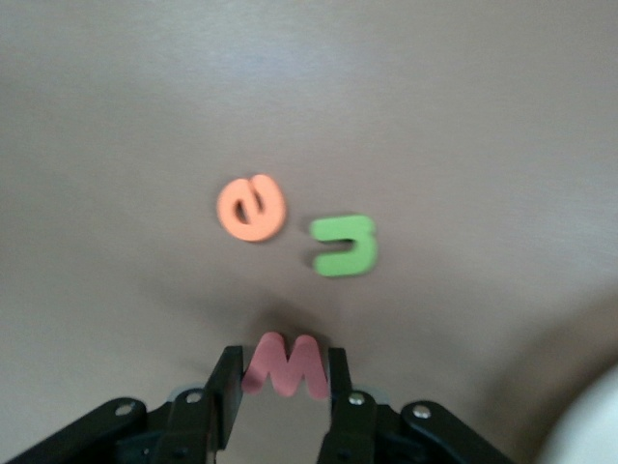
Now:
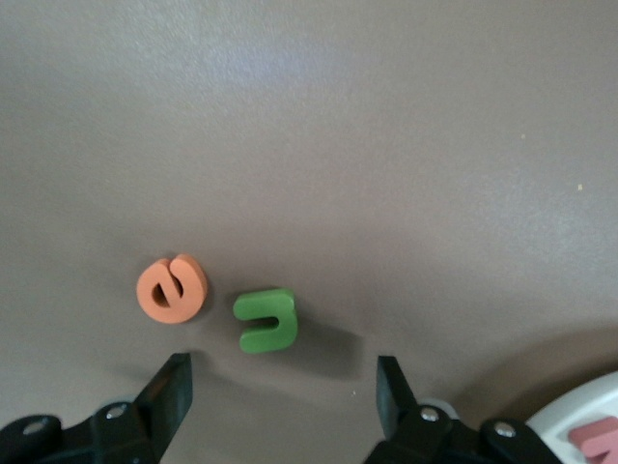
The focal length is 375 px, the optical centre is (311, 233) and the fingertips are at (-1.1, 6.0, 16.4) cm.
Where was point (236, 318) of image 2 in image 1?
[313, 238]
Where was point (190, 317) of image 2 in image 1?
[268, 235]
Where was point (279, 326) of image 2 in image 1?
[357, 249]
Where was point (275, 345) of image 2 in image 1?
[352, 269]
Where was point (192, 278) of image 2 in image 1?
[273, 195]
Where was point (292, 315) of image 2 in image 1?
[371, 237]
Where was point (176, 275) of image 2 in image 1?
[256, 191]
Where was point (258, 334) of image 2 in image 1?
[335, 257]
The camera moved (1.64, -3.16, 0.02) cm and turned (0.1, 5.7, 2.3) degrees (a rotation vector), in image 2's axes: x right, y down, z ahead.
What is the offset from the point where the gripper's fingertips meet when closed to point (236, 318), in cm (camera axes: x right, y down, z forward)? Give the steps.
In image 1: (313, 238)
Lens distortion: small
Corrected for the turn = (313, 238) rotated by (-0.1, -5.7, -2.3) degrees = (276, 239)
Parallax in y = 239 - 318 = -79 px
Pixels from centre = 239 - 233 = 6 px
Depth = (focal length · move down - pixels from centre · move ahead) / parallax = (375 · (-3.16) - 6 · 0.02) / (-79) = (-1185 - 0.12) / (-79) = -1185.12 / (-79) = 15.0 cm
Right of the camera = (x - centre x) · depth / focal length = (236 - 311) · 15.0 / 375 = -3.0 cm
Down from the camera = (y - centre y) · depth / focal length = (318 - 233) · 15.0 / 375 = 3.4 cm
From the fingertips = (right, down, depth) - fingertips = (-3.0, 3.4, 15.0) - (-1.1, 6.0, 16.4) = (-1.9, -2.6, -1.4) cm
Between the fingers? no
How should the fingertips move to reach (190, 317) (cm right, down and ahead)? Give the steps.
In image 1: (268, 235)
Lens distortion: small
Corrected for the turn = (268, 235) rotated by (-0.1, -5.7, -2.3) degrees = (230, 238)
Parallax in y = 238 - 317 = -79 px
Pixels from centre = 238 - 233 = 5 px
Depth = (focal length · move down - pixels from centre · move ahead) / parallax = (375 · (-3.16) - 5 · 0.02) / (-79) = (-1185 - 0.1) / (-79) = -1185.1 / (-79) = 15.0 cm
Right of the camera = (x - centre x) · depth / focal length = (190 - 311) · 15.0 / 375 = -4.8 cm
Down from the camera = (y - centre y) · depth / focal length = (317 - 233) · 15.0 / 375 = 3.4 cm
From the fingertips = (right, down, depth) - fingertips = (-4.8, 3.4, 15.0) - (-1.1, 6.0, 16.4) = (-3.7, -2.6, -1.4) cm
Between the fingers? no
